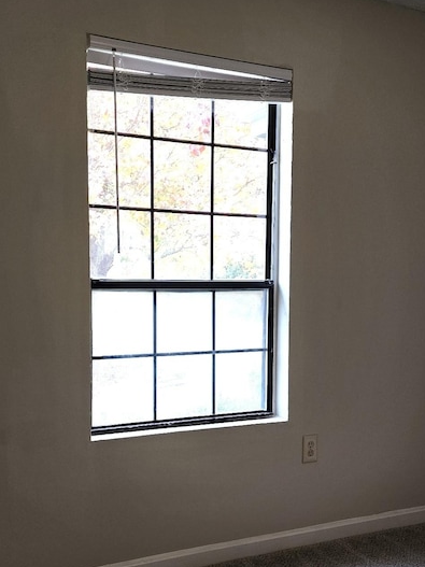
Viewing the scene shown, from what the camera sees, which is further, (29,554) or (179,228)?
(179,228)

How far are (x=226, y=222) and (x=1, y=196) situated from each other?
3.24 ft

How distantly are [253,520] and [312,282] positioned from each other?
42.8 inches

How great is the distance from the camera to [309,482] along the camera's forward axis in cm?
287

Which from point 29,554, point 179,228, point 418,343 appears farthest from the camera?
point 418,343

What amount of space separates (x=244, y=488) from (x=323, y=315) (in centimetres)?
85

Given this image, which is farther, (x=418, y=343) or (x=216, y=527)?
(x=418, y=343)

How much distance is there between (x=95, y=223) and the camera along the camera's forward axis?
8.19 feet

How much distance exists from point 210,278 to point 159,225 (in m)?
0.32

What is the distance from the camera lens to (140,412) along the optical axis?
2583 mm

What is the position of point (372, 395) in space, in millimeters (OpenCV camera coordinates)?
(766, 539, 3050)

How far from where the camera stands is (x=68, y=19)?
2.35 meters

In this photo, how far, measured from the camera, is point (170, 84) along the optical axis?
256cm

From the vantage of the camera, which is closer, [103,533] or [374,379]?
[103,533]

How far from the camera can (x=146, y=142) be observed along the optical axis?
8.53 feet

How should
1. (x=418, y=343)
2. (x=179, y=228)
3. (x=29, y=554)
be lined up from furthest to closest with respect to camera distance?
(x=418, y=343) → (x=179, y=228) → (x=29, y=554)

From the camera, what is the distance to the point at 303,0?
285 centimetres

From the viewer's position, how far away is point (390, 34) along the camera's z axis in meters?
3.08

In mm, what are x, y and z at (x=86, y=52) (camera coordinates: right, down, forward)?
(-468, -851, 2383)

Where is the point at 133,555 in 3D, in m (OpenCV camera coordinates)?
(-0.31, 1.09, 2.45)

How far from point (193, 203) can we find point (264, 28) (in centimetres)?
78

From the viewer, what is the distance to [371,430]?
305cm

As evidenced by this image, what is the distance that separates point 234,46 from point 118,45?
0.51 m
